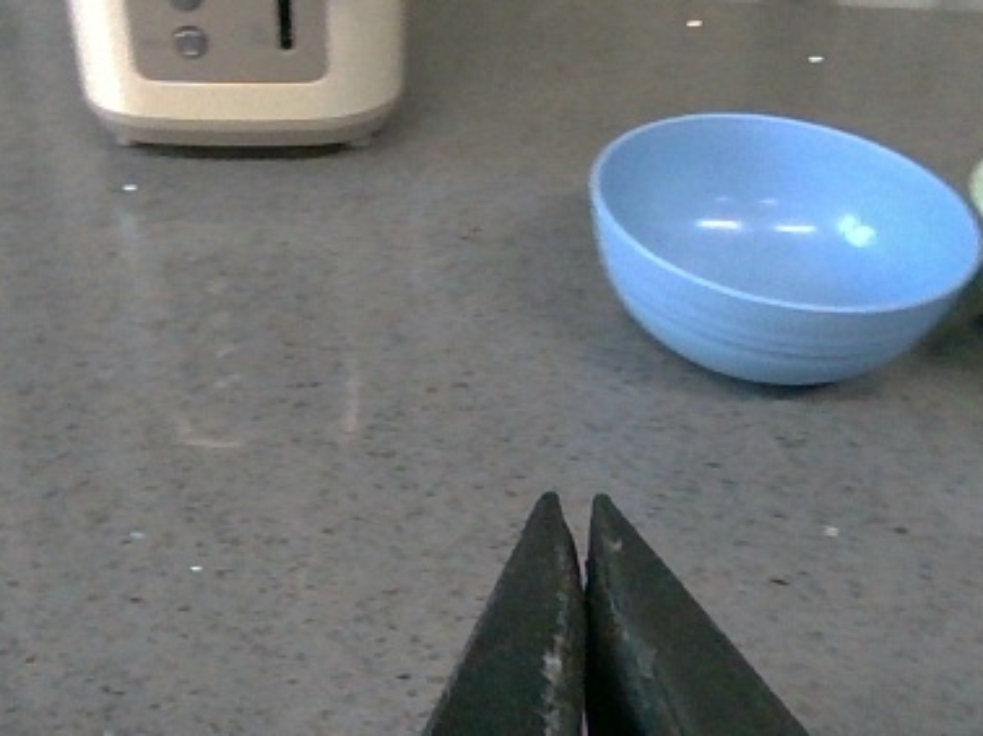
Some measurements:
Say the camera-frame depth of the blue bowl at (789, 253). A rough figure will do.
It's about 42 cm away.
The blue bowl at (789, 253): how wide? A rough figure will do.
Best guess: 13 cm.
